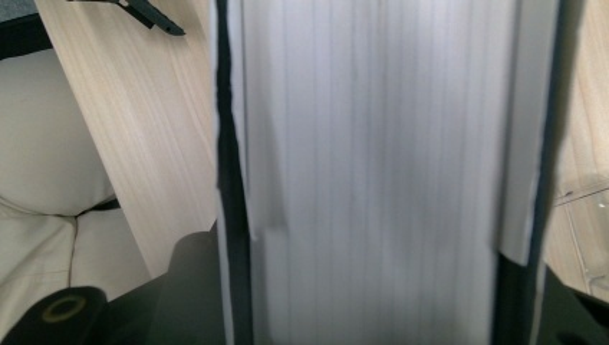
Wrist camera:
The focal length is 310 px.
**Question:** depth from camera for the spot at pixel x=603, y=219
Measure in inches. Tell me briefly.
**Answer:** 9.9 inches.

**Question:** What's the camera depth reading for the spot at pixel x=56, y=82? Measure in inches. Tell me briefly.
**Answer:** Around 12.7 inches.

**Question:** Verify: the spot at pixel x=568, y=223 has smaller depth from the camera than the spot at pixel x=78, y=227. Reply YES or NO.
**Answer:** YES

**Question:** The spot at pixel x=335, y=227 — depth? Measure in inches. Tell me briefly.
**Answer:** It's 2.4 inches away.

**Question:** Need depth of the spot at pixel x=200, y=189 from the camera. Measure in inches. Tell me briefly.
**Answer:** Depth: 9.9 inches.

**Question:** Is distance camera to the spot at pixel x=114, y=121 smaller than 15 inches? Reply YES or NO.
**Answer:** YES

